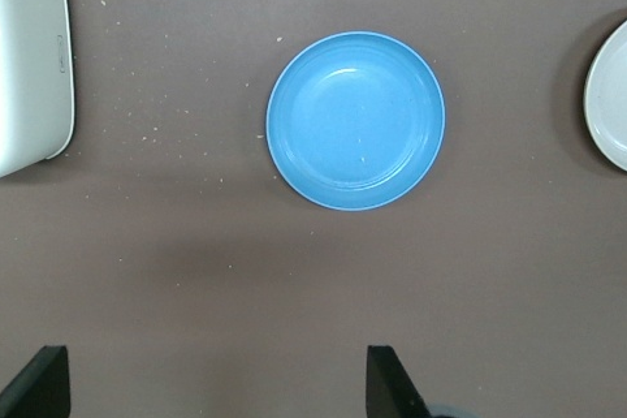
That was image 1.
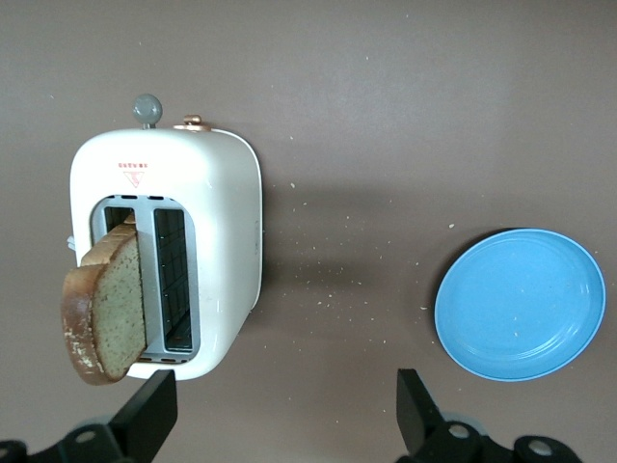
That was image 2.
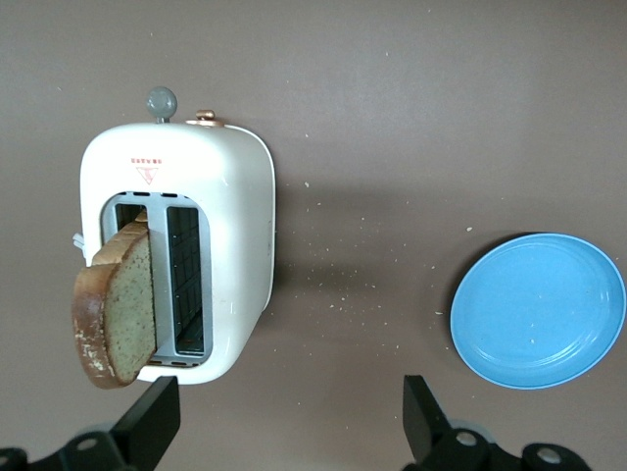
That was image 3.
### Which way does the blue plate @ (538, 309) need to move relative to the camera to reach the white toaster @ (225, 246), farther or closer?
closer

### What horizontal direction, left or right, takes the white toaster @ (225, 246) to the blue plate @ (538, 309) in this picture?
right

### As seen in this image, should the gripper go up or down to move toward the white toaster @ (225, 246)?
up

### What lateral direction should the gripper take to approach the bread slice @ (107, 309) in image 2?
left

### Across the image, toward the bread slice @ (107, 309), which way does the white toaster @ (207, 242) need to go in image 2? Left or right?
left

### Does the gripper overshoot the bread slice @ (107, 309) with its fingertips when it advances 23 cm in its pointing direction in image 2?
yes

